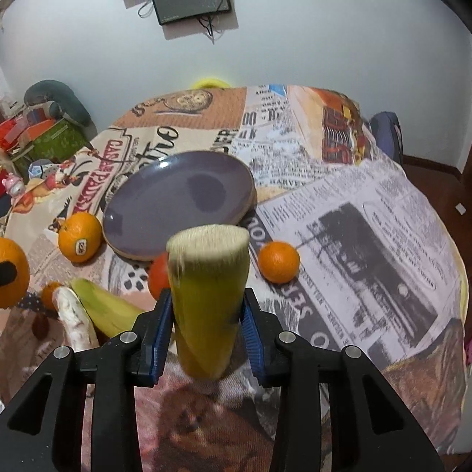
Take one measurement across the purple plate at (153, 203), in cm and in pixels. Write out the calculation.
Actual size: about 19.4 cm
Opposite edges: (102, 232), (249, 169)
Apparent size = sqrt((249 - 102)^2 + (232 - 169)^2) = 160 px
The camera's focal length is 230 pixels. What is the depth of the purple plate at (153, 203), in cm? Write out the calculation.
Depth = focal length * actual size / apparent size = 230 * 19.4 / 160 = 27.9 cm
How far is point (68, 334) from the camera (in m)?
0.137
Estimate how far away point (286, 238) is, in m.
0.220
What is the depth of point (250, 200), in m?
0.227
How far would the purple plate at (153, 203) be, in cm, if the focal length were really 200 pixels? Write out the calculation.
Depth = focal length * actual size / apparent size = 200 * 19.4 / 160 = 24.2 cm
